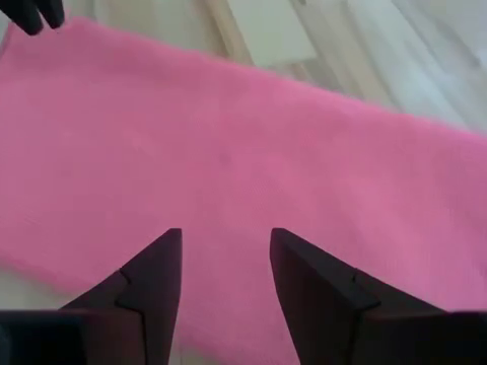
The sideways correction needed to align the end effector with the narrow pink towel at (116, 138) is 2in left.
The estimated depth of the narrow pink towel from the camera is 7in.
